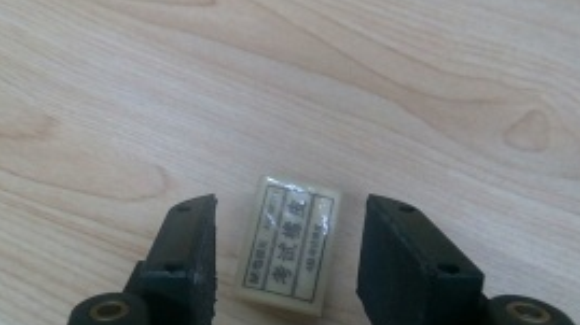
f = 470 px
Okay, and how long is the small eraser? 3.2 cm.
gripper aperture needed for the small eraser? 2.2 cm.
